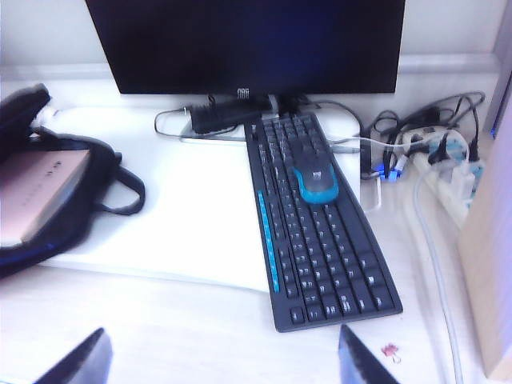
the black keyboard at x=316, y=221 lateral offset ... right by 7.8 cm
the blue mouse at x=318, y=183 lateral offset ... right by 8.2 cm
the blue mouse at x=318, y=183 depth estimate ... 51.0 cm
